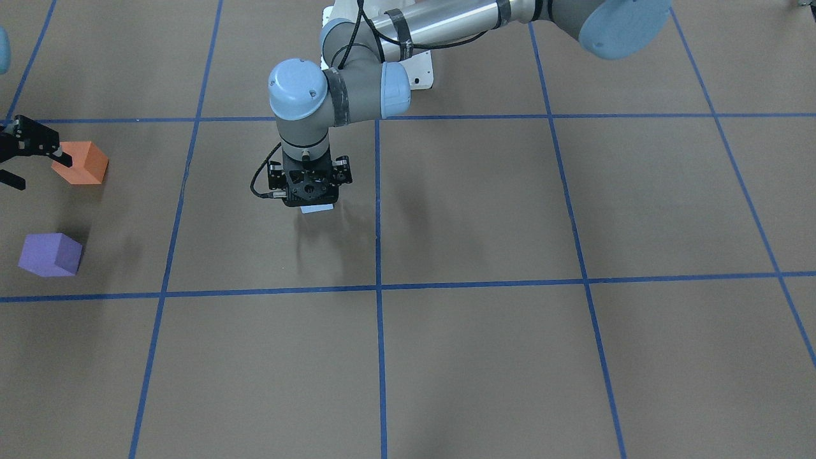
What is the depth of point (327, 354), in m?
0.778
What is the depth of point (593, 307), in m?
0.839
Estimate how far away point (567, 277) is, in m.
0.863
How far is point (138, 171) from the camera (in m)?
0.917
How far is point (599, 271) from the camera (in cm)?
87.4
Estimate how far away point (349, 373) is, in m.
0.771
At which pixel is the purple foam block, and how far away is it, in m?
(55, 254), 0.774 m
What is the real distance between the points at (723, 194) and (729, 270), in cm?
18.2
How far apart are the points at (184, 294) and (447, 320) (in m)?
0.488
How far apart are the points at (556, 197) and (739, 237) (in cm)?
38.6
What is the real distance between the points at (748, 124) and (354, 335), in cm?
103.7
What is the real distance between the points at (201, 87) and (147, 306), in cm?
51.2
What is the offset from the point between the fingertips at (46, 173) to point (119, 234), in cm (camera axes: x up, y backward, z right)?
-10.1, -12.0, 4.2
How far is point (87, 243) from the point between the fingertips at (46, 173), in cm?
16.5
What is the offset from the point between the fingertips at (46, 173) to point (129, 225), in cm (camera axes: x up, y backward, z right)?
-8.4, -13.5, 5.3
